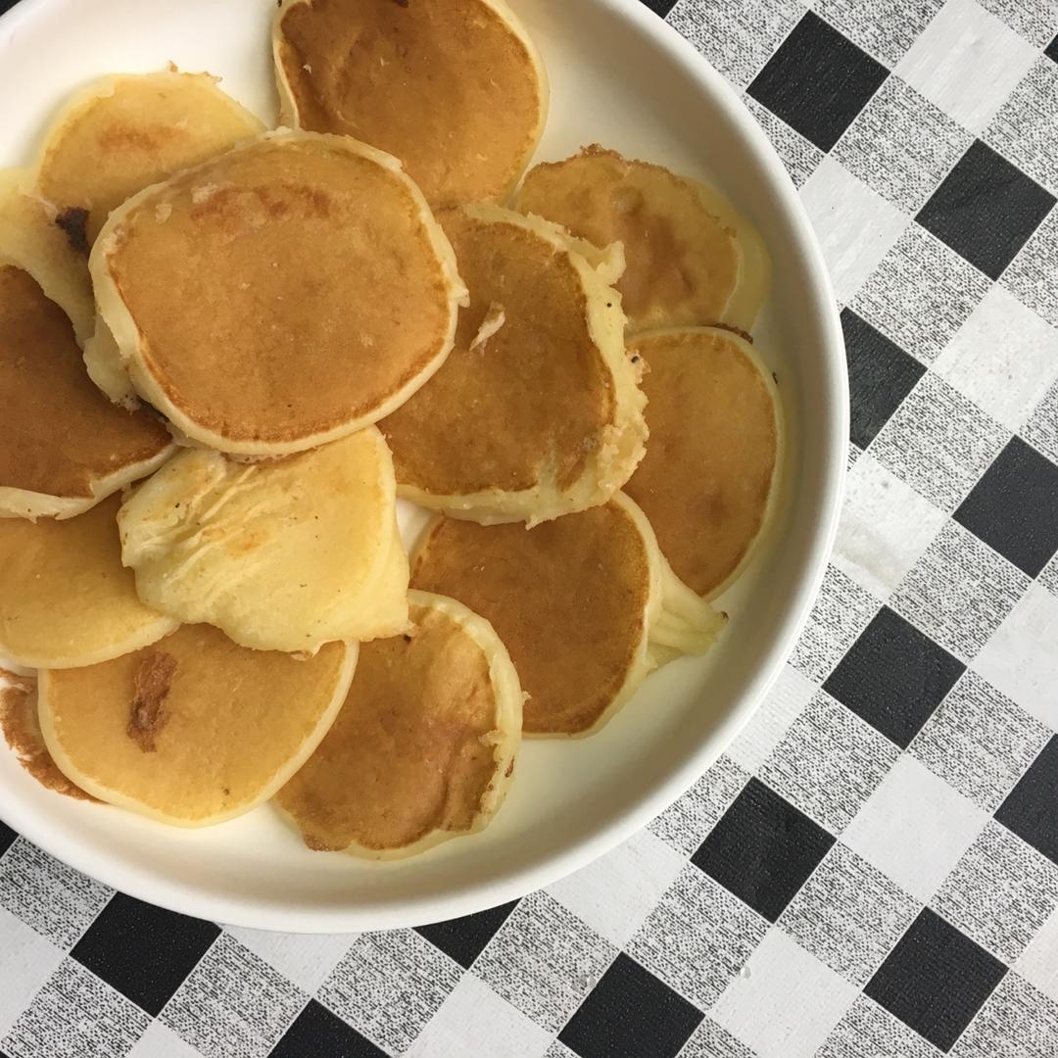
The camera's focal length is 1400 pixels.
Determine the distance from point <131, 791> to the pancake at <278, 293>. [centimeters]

Straight line: 14.1 cm.

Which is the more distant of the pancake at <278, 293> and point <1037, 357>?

Point <1037, 357> lies farther out.

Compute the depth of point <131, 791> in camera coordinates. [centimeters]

It's roughly 38.3 cm from the lens.

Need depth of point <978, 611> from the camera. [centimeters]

Depth: 43.3 cm.

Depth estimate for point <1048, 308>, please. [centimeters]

Its depth is about 43.0 cm.

